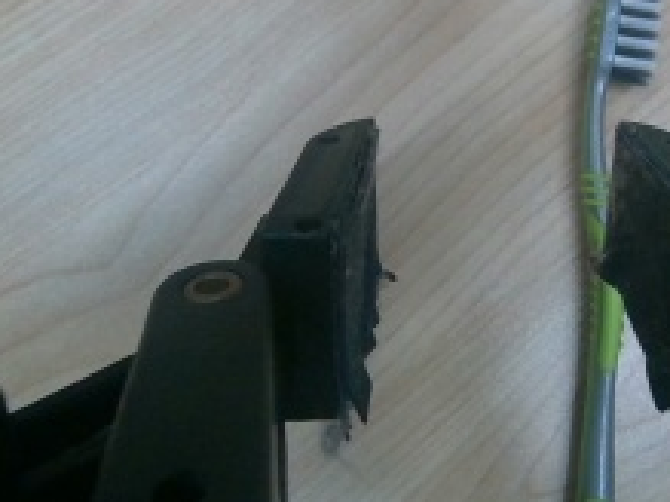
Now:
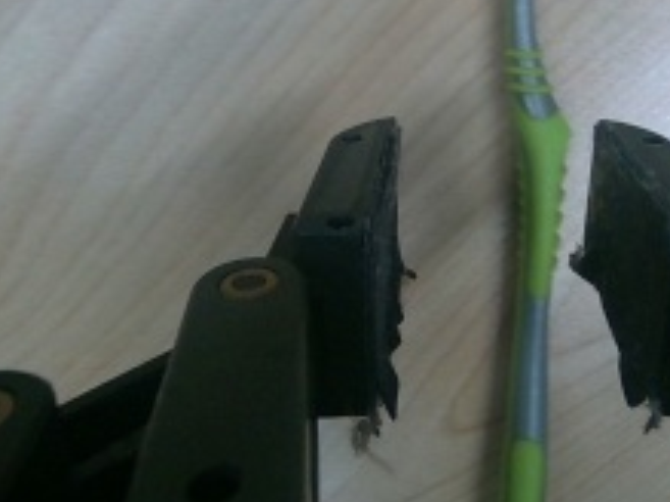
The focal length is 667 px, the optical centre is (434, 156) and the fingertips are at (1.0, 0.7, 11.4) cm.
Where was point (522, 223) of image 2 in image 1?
[593, 309]
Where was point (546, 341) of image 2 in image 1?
[613, 412]
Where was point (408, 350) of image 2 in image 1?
[486, 417]
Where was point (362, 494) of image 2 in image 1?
out of view
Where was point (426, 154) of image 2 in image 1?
[516, 254]
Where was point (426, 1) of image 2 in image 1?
[520, 135]
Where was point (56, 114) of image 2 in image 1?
[228, 206]
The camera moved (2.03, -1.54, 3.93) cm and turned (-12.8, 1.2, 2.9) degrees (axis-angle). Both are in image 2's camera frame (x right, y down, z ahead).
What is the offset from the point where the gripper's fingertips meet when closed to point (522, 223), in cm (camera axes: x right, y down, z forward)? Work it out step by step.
Same point in image 1: (593, 309)
Lens distortion: small
With the camera's turn undone = (593, 309) rotated by (12.8, -1.2, -2.9) degrees = (578, 150)
Disparity in y = 150 - 223 = -73 px
Pixels from centre = 150 - 156 = -6 px
Depth = (focal length * move down - pixels from centre * move ahead) / disparity = (667 * (-1.54) - (-6) * 3.93) / (-73) = (-1027.18 - (-23.58)) / (-73) = -1003.6 / (-73) = 13.7 cm
Right of the camera = (x - centre x) * depth / focal length = (522 - 434) * 13.7 / 667 = 1.8 cm
Down from the camera = (y - centre y) * depth / focal length = (223 - 156) * 13.7 / 667 = 1.4 cm
From the fingertips = (right, down, depth) - fingertips = (1.8, 1.4, 13.7) - (1.0, 0.7, 11.4) = (0.8, 0.7, 2.3) cm
Between the fingers? no
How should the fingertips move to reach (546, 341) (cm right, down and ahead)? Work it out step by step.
Same point in image 1: (613, 412)
Lens distortion: small
With the camera's turn undone = (613, 412) rotated by (12.8, -1.2, -2.9) degrees = (597, 243)
Disparity in y = 243 - 341 = -98 px
Pixels from centre = 243 - 156 = 87 px
Depth = (focal length * move down - pixels from centre * move ahead) / disparity = (667 * (-1.54) - 87 * 3.93) / (-98) = (-1027.18 - 341.91) / (-98) = -1369.09 / (-98) = 14.0 cm
Right of the camera = (x - centre x) * depth / focal length = (546 - 434) * 14.0 / 667 = 2.4 cm
Down from the camera = (y - centre y) * depth / focal length = (341 - 156) * 14.0 / 667 = 3.9 cm
From the fingertips = (right, down, depth) - fingertips = (2.4, 3.9, 14.0) - (1.0, 0.7, 11.4) = (1.4, 3.2, 2.6) cm
Between the fingers? no
